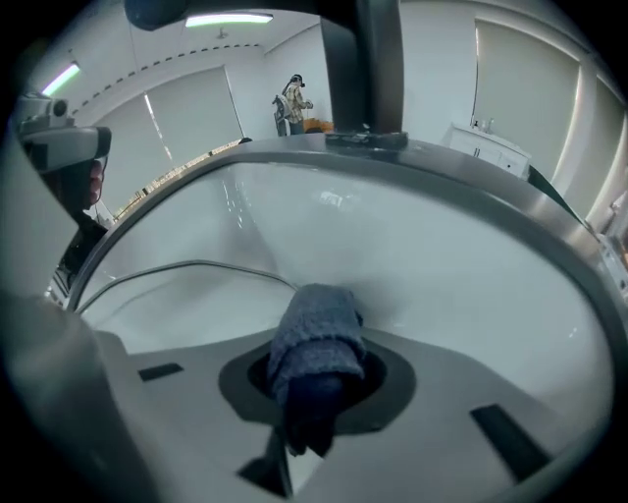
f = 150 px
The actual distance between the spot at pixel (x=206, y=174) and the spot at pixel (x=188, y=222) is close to 8 cm.
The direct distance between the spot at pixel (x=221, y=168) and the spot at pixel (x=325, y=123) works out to 319 cm.
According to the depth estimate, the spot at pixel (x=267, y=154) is 14 cm from the camera.
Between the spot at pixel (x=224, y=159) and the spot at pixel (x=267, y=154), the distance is 11 cm.
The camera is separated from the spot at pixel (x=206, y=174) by 19 cm.
